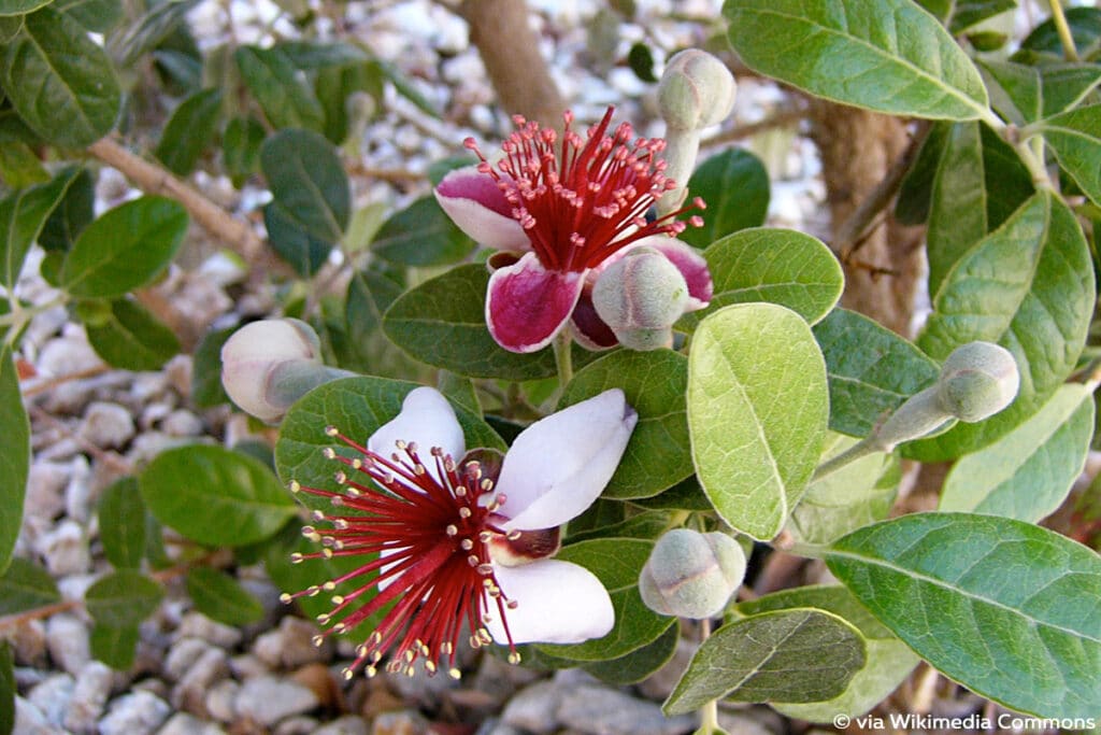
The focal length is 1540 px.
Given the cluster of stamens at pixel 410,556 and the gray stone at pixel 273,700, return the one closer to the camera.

The cluster of stamens.

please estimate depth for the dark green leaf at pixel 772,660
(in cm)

26.6 centimeters.

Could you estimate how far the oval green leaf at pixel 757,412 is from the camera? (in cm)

24.7 centimeters.

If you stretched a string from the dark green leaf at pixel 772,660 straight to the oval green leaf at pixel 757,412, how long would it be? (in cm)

4.8 centimeters.

